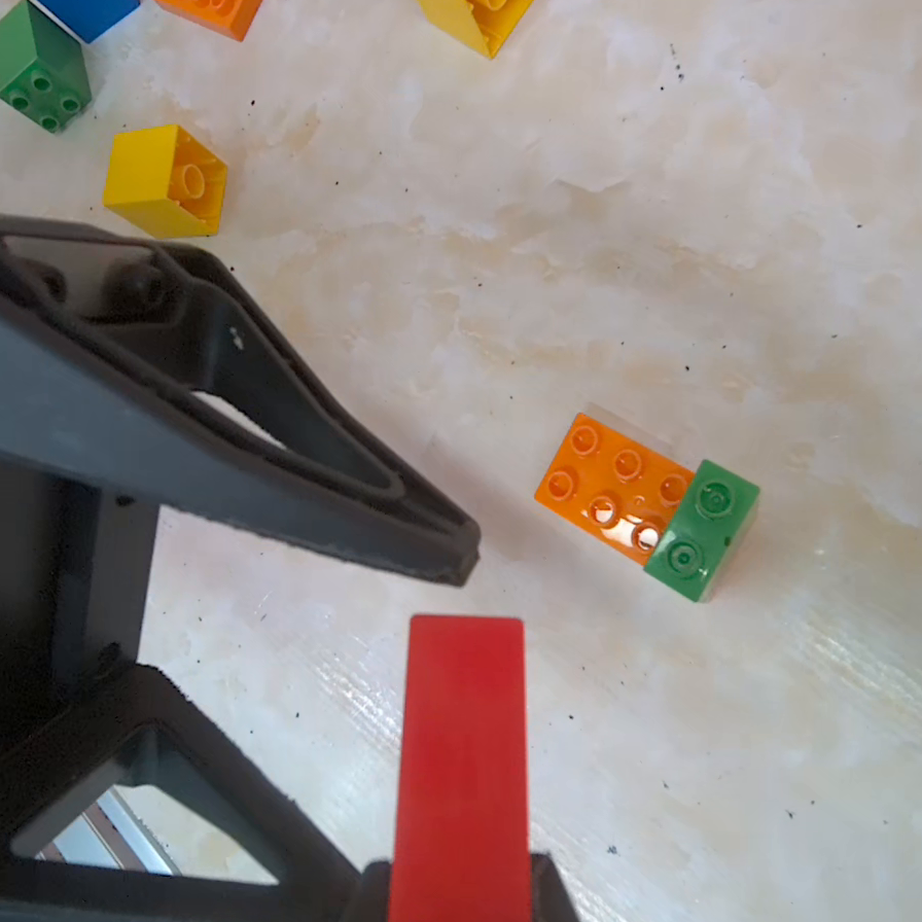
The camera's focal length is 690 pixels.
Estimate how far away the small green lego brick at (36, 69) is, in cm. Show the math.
Physical span ≈ 4.7 cm
Edge pixels: (6, 102), (69, 35)
Span in pixels = sqrt((69 - 6)^2 + (102 - 35)^2) = 92 px
Distance = focal length * physical span / span in pixels = 690 * 4.7 / 92 = 35.2 cm
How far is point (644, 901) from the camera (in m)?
0.215
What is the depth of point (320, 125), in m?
0.303
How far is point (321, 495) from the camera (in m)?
0.092
